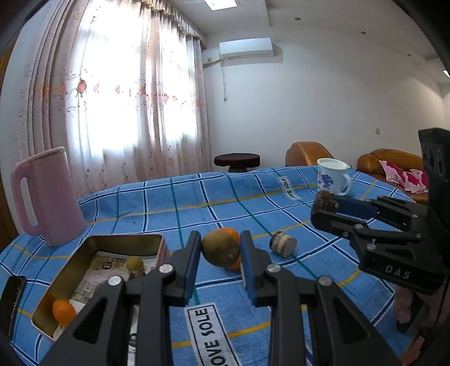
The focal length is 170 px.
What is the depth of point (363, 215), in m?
0.132
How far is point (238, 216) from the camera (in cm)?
36.9
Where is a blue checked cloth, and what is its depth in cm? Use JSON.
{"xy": [250, 201], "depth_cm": 42.9}
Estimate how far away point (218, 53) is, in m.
2.065
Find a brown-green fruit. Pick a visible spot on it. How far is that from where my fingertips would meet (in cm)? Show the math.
Where the fingertips would meet: pixel (219, 237), depth ≈ 13.1 cm
Brown-green fruit: pixel (221, 250), depth ≈ 11.1 cm
Forward = object depth - fingertip depth = 11.1 - 13.1 = -2.0 cm
Right of the fingertips ≈ 0.1 cm
Down from the fingertips ≈ 0.5 cm
Total distance = √(forward² + right² + down²) = √((-2.0)² + 0.1² + 0.5²) = 2.1 cm
